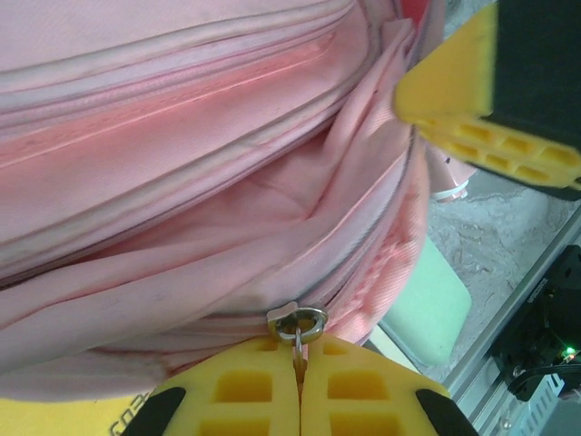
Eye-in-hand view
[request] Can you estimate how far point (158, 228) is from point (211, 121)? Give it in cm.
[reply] around 3.2 cm
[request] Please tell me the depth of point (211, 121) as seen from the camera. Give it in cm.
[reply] around 9.7 cm
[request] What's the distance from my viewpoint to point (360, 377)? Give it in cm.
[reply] around 7.1 cm
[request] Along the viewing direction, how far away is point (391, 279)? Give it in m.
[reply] around 0.095 m
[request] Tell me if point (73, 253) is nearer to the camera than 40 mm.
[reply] nope
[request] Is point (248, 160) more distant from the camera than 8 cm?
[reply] yep
